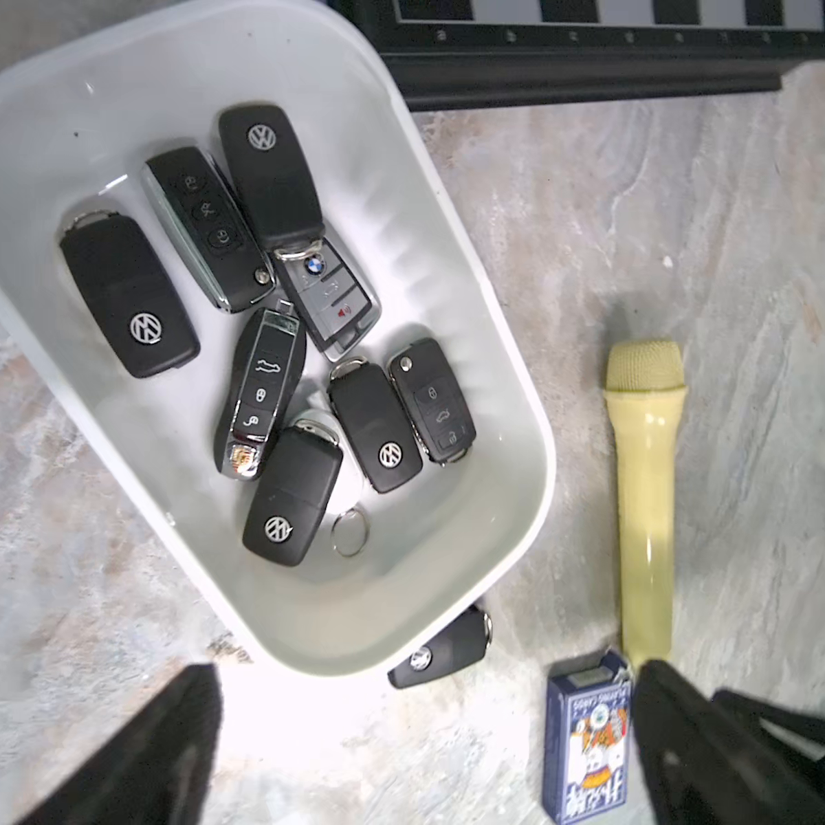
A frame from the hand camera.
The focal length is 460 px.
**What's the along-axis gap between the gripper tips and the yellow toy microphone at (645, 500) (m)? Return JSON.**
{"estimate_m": 0.184}

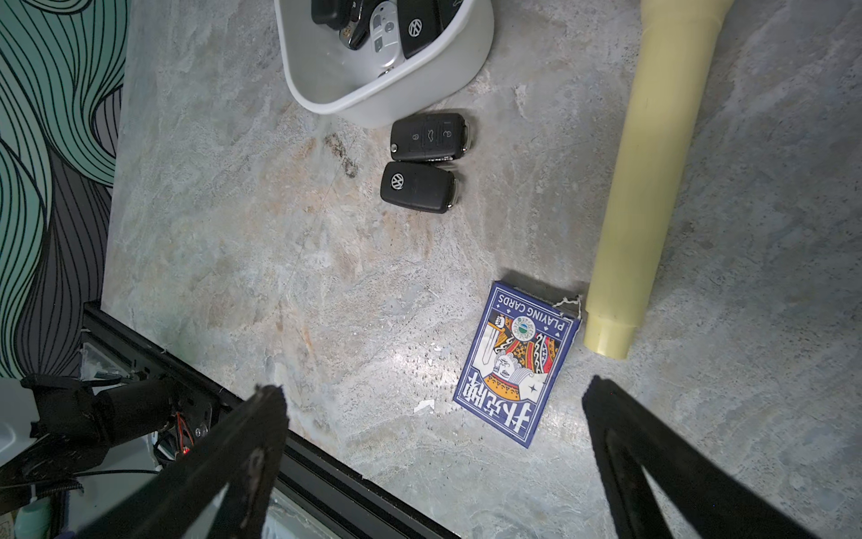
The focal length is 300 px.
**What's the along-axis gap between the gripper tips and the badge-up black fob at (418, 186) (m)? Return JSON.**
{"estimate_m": 0.187}

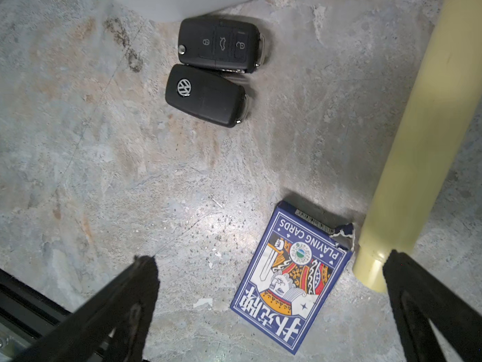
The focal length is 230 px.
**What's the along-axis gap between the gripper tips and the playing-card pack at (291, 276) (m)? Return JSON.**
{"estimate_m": 0.054}

